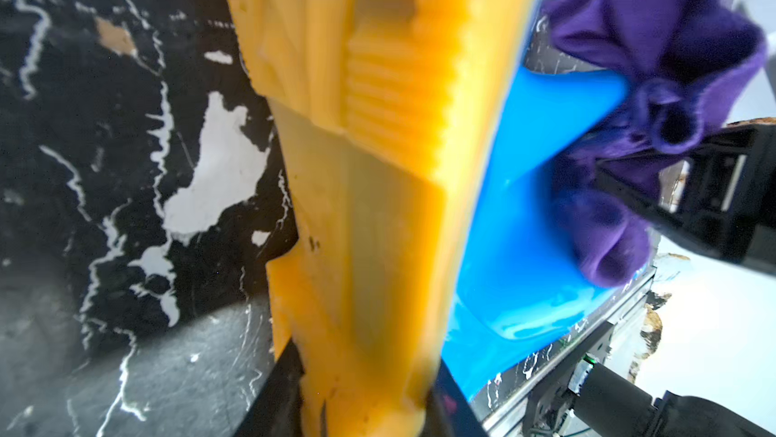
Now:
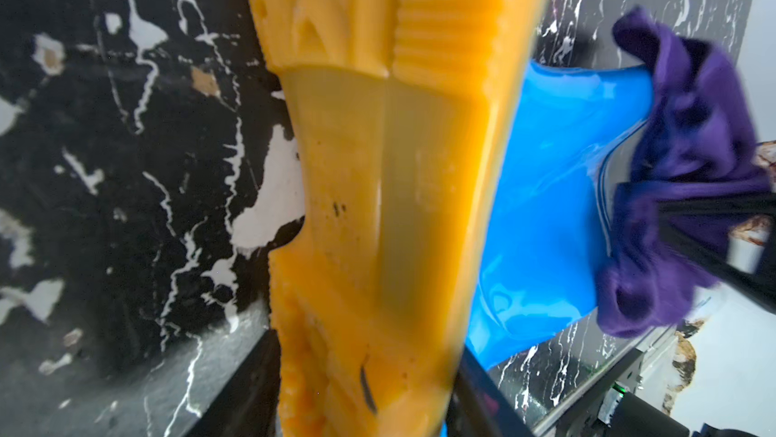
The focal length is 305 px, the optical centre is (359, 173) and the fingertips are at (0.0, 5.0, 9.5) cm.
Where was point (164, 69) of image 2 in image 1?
[57, 19]
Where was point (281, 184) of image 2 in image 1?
[222, 161]
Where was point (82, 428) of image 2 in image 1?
out of view
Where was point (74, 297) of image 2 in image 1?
out of view
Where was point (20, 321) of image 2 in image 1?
out of view
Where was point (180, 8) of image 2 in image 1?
out of view
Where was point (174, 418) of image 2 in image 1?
[107, 419]
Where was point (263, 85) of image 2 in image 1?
[193, 43]
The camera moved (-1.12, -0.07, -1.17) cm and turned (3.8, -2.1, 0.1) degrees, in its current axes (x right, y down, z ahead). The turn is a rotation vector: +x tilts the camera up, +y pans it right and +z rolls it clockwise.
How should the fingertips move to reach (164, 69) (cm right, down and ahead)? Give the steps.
In image 1: (57, 19)
Lens distortion: small
Corrected for the turn = (57, 19) rotated by (-3.8, 2.1, -0.1) degrees = (87, 49)
Shift in x = 87 - 164 = -77 px
Pixels from centre = 87 - 359 = -272 px
Depth = (focal length * move right - pixels from centre * move ahead) / shift = (305 * (-1.12) - (-272) * (-1.17)) / (-77) = (-341.6 - 318.24) / (-77) = -659.84 / (-77) = 8.6 cm
Right of the camera: about -5.5 cm
Down from the camera: about -2.7 cm
Offset = (right, down, depth) - fingertips = (-5.5, -2.7, 8.6) - (0.0, 5.0, 9.5) = (-5.5, -7.7, -0.9) cm
Between the fingers? no
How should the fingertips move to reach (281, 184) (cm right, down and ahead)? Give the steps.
In image 1: (222, 161)
Lens distortion: small
Corrected for the turn = (222, 161) rotated by (-3.8, 2.1, -0.1) degrees = (235, 181)
Shift in x = 235 - 281 = -46 px
Pixels from centre = 235 - 359 = -124 px
Depth = (focal length * move right - pixels from centre * move ahead) / shift = (305 * (-1.12) - (-124) * (-1.17)) / (-46) = (-341.6 - 145.08) / (-46) = -486.68 / (-46) = 10.6 cm
Right of the camera = (x - centre x) * depth / focal length = (281 - 359) * 10.6 / 305 = -2.7 cm
Down from the camera = (y - centre y) * depth / focal length = (184 - 173) * 10.6 / 305 = 0.4 cm
Offset = (right, down, depth) - fingertips = (-2.7, 0.4, 10.6) - (0.0, 5.0, 9.5) = (-2.7, -4.6, 1.1) cm
Between the fingers? no
